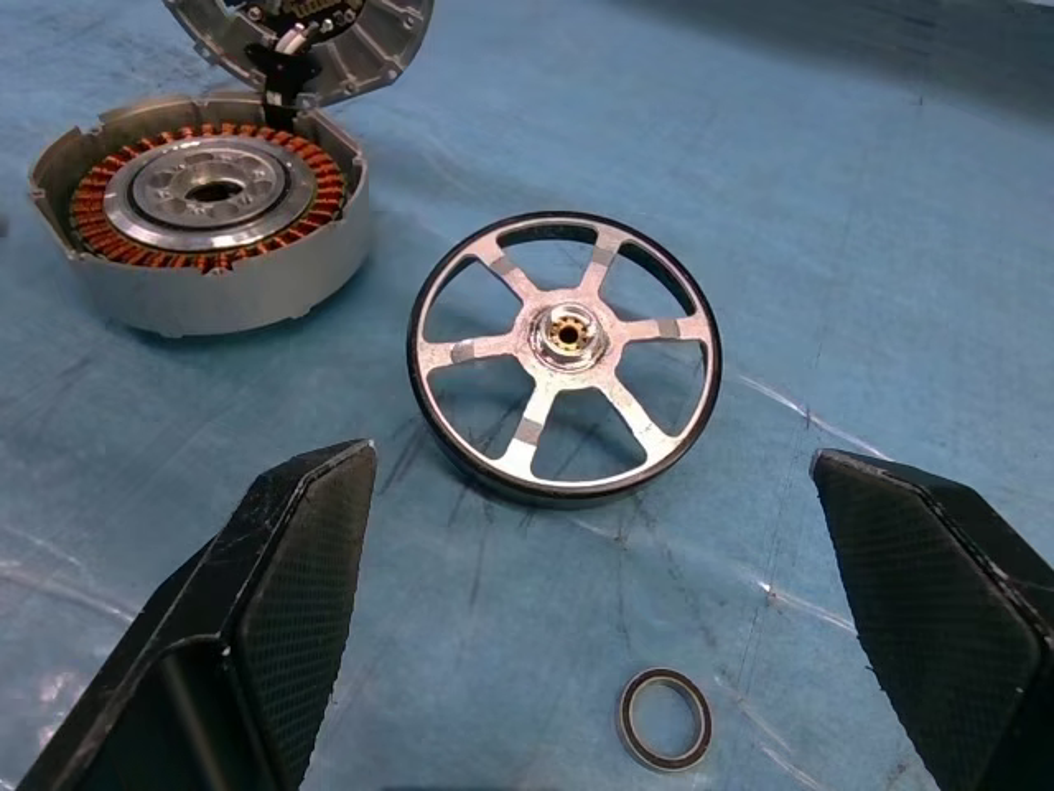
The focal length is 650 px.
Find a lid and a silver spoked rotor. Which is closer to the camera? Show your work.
Lid: at (364, 42), depth ~ 20.5 cm
Silver spoked rotor: at (568, 338), depth ~ 17.4 cm
Compare the depths: 17.4 < 20.5
Closer: silver spoked rotor
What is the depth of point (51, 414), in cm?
17.7
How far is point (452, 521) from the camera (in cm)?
16.8
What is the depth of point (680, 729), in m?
0.142
